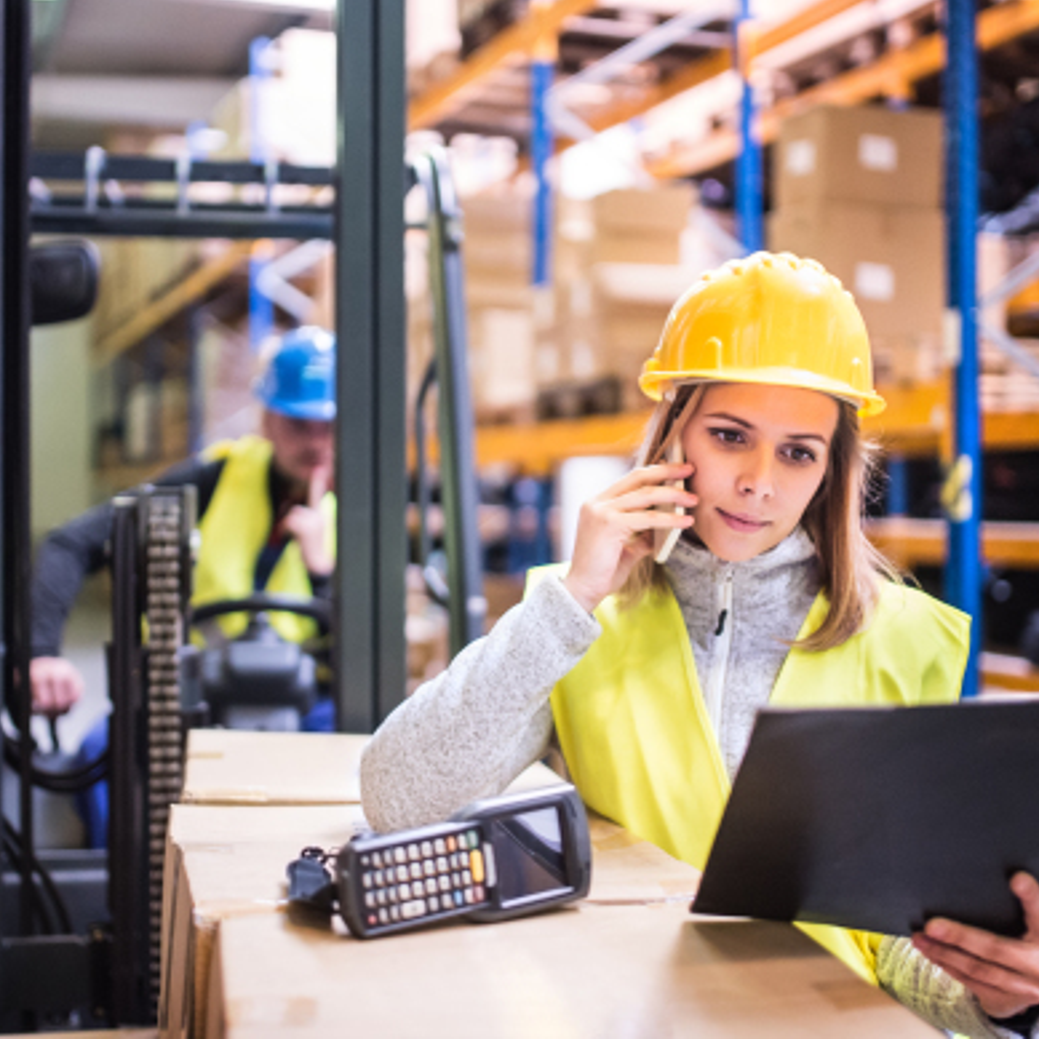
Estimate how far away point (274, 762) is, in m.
1.885
